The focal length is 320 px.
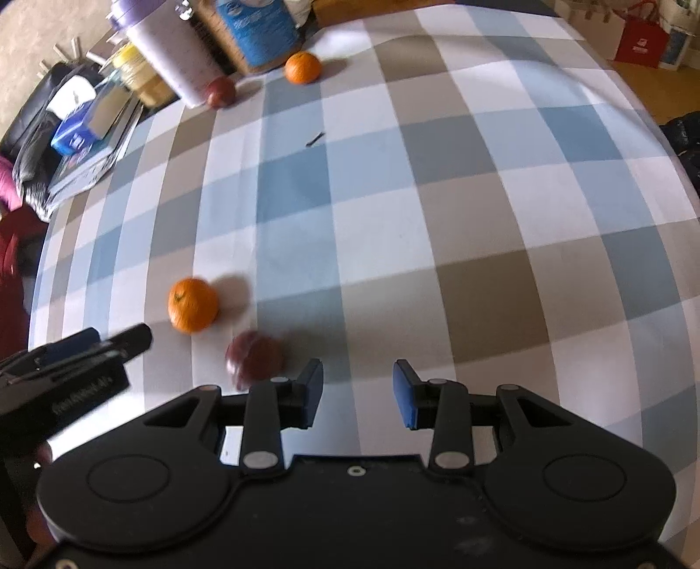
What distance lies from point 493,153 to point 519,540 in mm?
247

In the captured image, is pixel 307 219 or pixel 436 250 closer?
pixel 436 250

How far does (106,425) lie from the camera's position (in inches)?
9.19

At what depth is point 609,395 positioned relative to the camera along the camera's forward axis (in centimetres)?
15.5

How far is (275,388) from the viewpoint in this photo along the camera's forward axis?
93mm

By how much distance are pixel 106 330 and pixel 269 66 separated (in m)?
0.343

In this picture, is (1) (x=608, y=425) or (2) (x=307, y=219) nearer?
(1) (x=608, y=425)

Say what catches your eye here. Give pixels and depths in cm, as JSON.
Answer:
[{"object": "dark red plum", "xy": [253, 358], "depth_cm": 18.6}]

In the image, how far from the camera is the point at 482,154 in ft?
0.731

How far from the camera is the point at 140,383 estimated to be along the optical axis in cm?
23.6

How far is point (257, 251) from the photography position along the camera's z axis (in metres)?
0.242

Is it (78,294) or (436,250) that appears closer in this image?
(436,250)

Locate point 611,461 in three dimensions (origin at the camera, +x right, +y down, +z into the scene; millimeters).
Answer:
(52, 36, 45)

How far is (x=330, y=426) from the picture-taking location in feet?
0.632

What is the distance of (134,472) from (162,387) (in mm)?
226

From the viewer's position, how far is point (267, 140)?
0.906 ft

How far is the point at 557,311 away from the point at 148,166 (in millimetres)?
440

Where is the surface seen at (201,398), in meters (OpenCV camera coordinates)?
(-0.043, 0.031, 0.078)
